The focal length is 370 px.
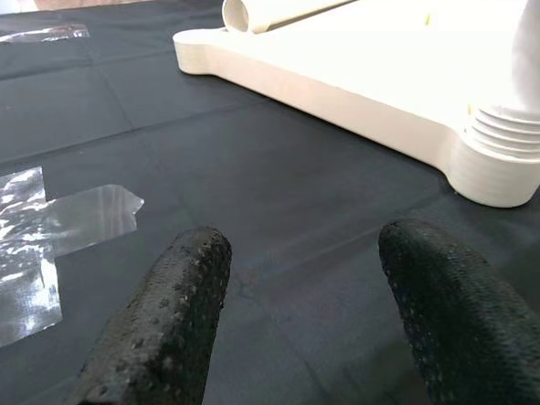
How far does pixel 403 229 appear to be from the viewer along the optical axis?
90mm

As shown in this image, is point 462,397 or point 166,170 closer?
point 462,397

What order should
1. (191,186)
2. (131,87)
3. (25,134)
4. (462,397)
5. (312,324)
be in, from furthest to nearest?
1. (131,87)
2. (25,134)
3. (191,186)
4. (312,324)
5. (462,397)

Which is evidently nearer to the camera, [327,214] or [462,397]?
[462,397]

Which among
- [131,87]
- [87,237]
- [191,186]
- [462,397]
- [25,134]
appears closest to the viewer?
[462,397]

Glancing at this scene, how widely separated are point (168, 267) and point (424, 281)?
5.4cm

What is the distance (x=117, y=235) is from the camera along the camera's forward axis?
0.699 ft

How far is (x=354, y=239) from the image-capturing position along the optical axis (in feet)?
0.695

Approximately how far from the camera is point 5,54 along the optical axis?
0.435 meters

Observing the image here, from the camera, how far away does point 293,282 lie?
188 millimetres

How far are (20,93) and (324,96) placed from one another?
28.9cm

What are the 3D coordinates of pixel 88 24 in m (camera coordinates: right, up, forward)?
(-0.262, 0.257, 0.536)

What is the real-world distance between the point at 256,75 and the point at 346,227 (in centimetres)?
21.1

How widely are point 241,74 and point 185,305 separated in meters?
0.345

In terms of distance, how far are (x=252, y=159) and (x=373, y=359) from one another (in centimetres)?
16.8

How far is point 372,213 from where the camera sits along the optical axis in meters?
0.229

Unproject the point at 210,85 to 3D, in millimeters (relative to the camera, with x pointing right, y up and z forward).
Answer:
(-61, 122, 384)

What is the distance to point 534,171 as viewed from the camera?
0.704ft

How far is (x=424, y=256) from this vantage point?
7.9 centimetres

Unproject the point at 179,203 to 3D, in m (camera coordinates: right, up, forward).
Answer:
(-0.057, -0.001, 0.236)

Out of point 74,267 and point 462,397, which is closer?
point 462,397

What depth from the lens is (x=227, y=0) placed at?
1.394 ft

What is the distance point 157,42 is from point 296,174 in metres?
0.331
